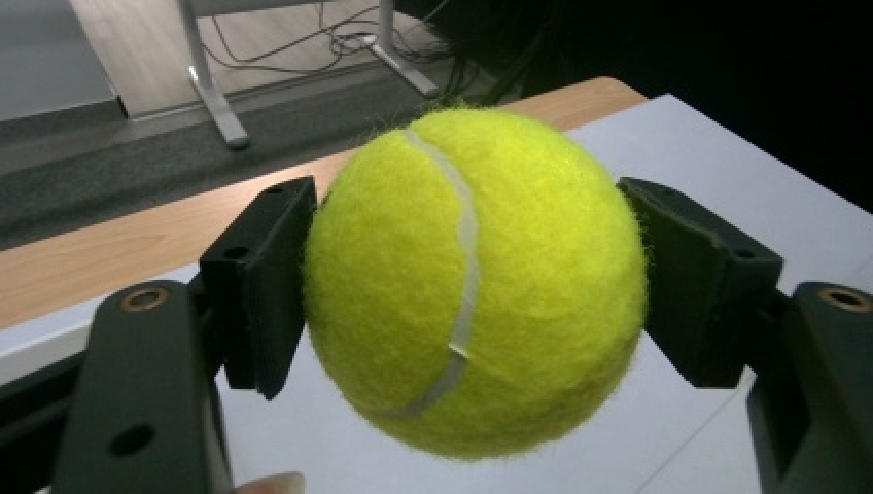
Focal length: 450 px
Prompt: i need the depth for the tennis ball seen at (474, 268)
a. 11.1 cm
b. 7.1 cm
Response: b

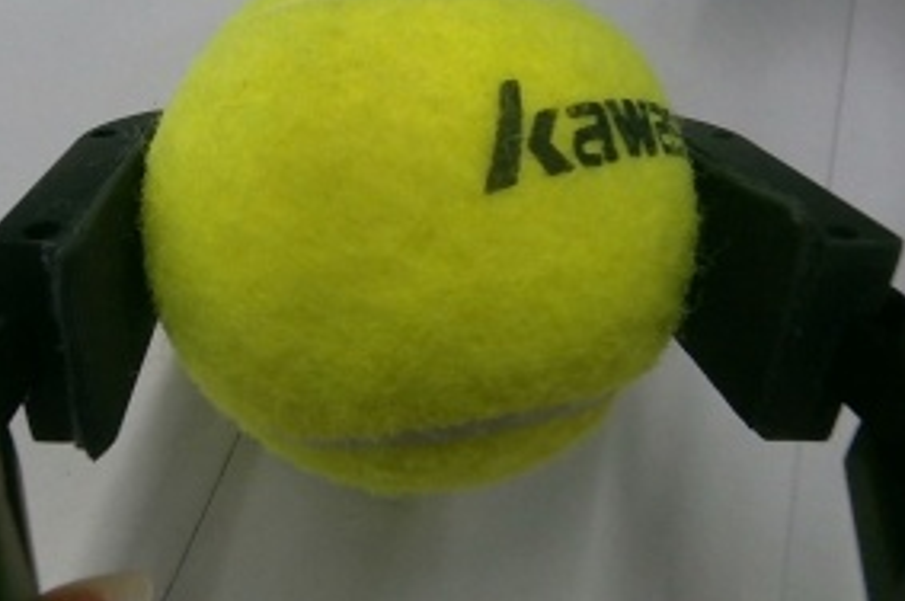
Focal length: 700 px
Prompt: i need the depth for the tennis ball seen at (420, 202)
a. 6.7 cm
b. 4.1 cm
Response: a

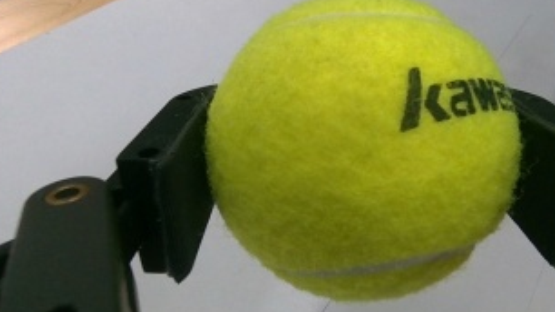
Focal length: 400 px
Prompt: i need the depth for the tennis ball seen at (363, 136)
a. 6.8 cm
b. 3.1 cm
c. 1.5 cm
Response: a

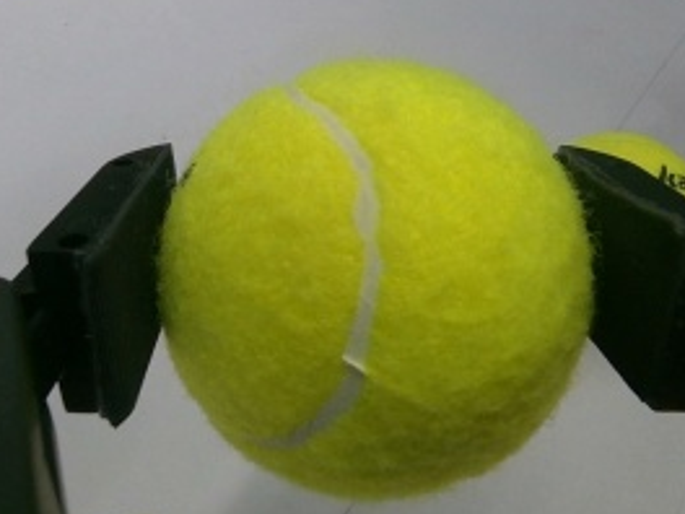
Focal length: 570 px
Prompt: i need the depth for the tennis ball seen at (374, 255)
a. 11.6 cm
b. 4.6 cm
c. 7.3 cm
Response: c

